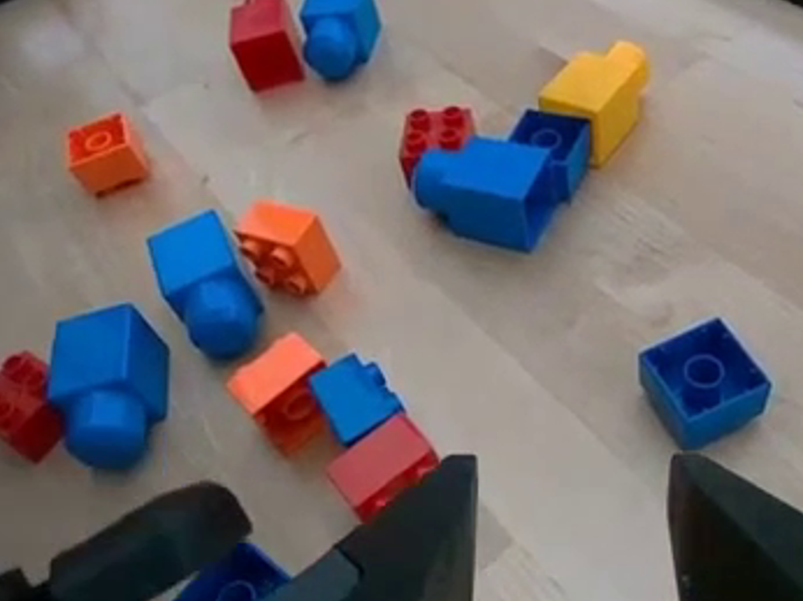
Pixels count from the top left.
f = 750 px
Q1. Pulling the red block @ [261, 26] to centre it in the picture: is the leading edge its right or left side?
(A) left (B) right
A1. B

Q2. One person says the blue cube @ [706, 384] is left of the red block @ [261, 26] in the camera view; another says right. Which word did the mistaken person use: left or right?
(A) right (B) left
A2. B

Q3. If this image were split down the middle into two tiles, which tile would hold the blue cube @ [706, 384], left or right?
(A) right (B) left
A3. A

